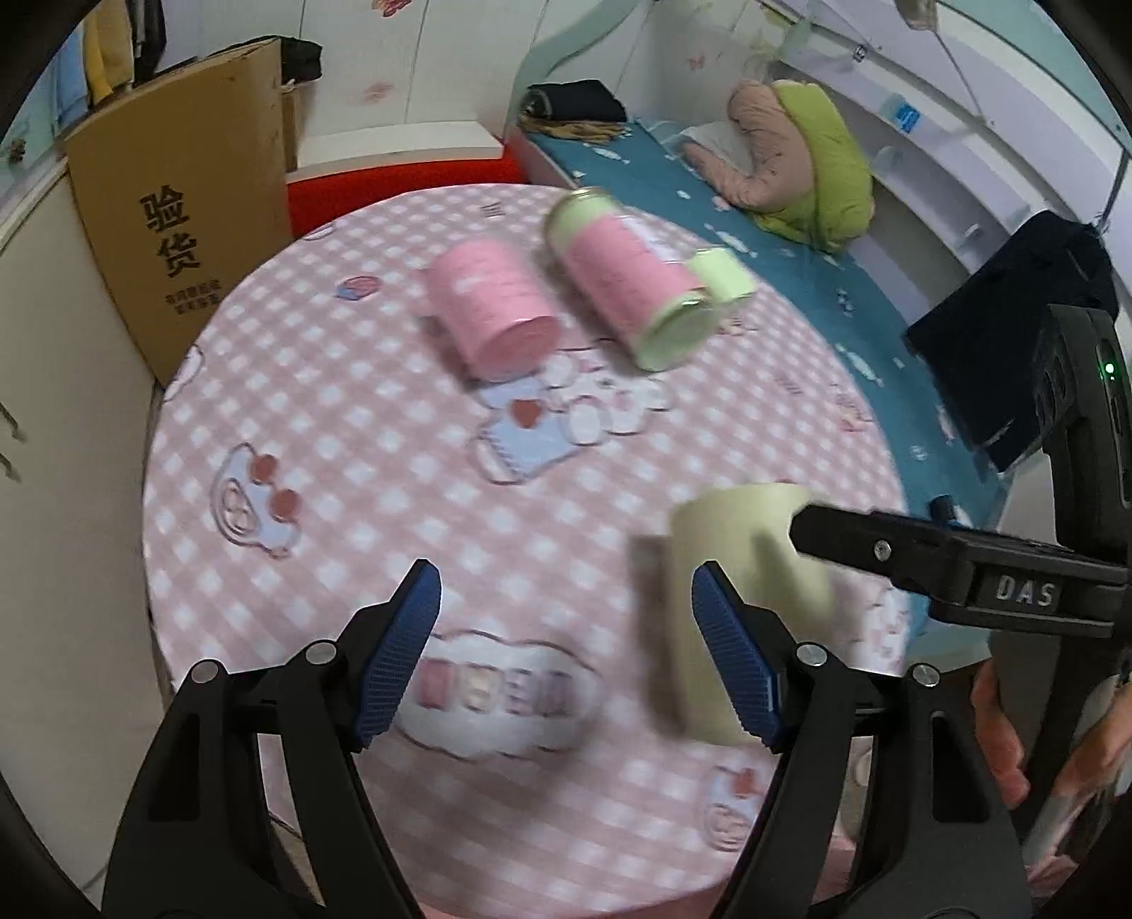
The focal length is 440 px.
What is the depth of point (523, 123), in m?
1.159
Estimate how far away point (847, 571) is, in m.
0.246
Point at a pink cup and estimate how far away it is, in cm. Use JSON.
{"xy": [485, 292], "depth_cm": 21.0}
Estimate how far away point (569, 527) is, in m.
0.217
